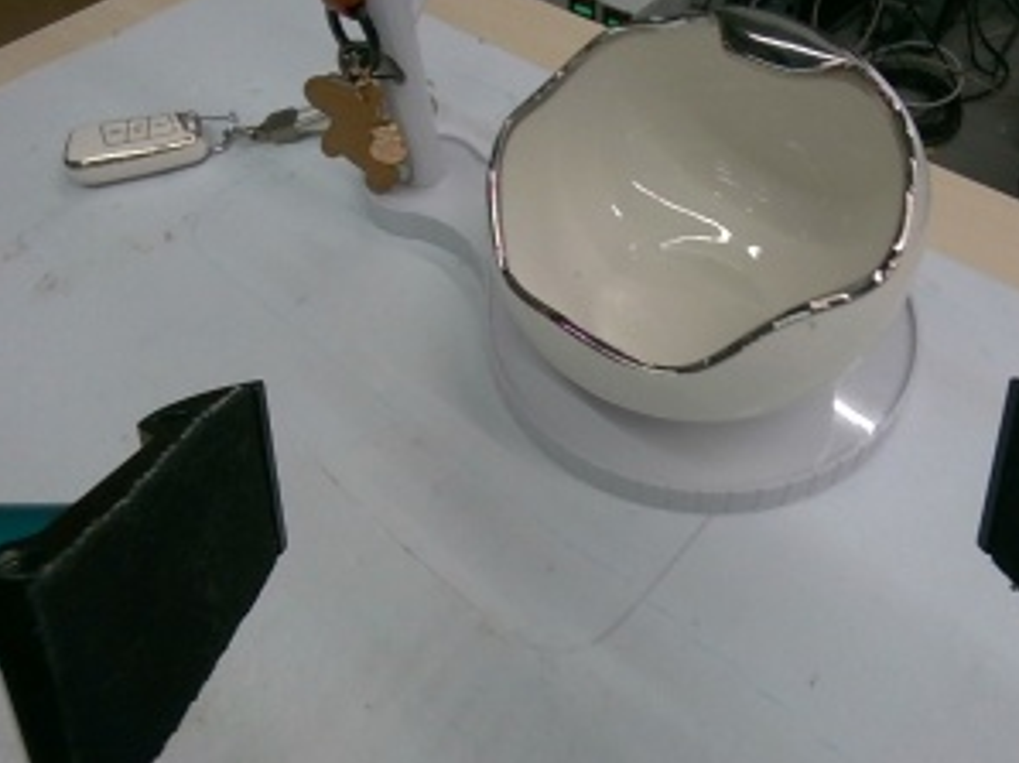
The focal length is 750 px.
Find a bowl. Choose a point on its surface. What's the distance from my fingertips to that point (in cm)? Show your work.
Where the fingertips would meet: at (609, 422), depth ≈ 11.2 cm
Bowl: at (709, 169), depth ≈ 27.8 cm
Forward = object depth − fingertip depth = 27.8 − 11.2 = 16.6 cm
Right of the fingertips ≈ 5.1 cm
Down from the fingertips ≈ -8.5 cm
Distance = √(forward² + right² + down²) = √(16.6² + 5.1² + (-8.5)²) = 19.3 cm
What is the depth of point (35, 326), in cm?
32.0
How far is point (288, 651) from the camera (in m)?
0.235
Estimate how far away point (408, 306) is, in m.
0.317
